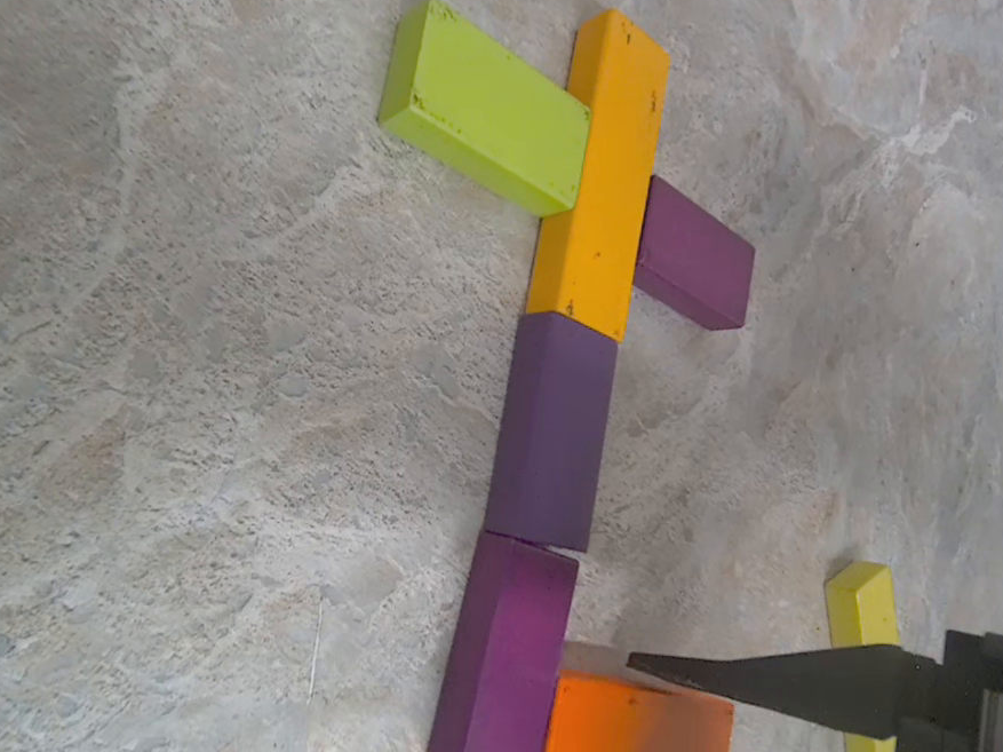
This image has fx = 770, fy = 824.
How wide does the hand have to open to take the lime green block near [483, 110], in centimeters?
My estimate is 3.3 centimeters.
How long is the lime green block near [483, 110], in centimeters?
Best guess, 6.2 centimeters.
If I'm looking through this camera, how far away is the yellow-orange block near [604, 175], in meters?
Roughly 0.226 meters from the viewpoint.
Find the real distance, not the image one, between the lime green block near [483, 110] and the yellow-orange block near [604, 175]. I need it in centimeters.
About 4.7 centimeters apart.
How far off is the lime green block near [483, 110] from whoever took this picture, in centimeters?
The lime green block near [483, 110] sits about 19.9 centimeters away.
